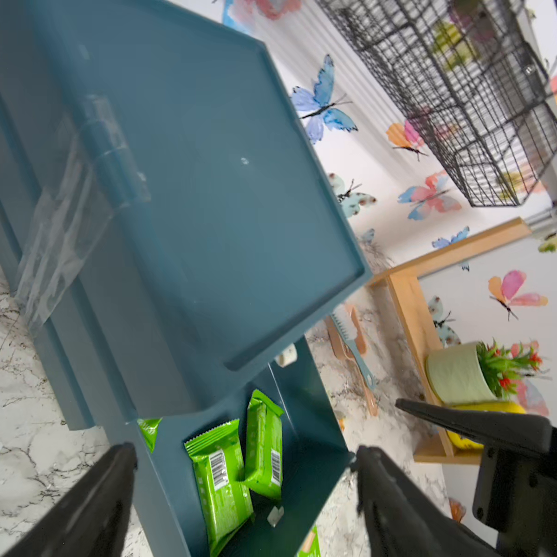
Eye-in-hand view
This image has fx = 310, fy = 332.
the green packet seen at 214,449 offset from gripper (L/R): left by 25 millimetres
the green packet seen at 214,449 approach depth from the jaw tips: 105 millimetres
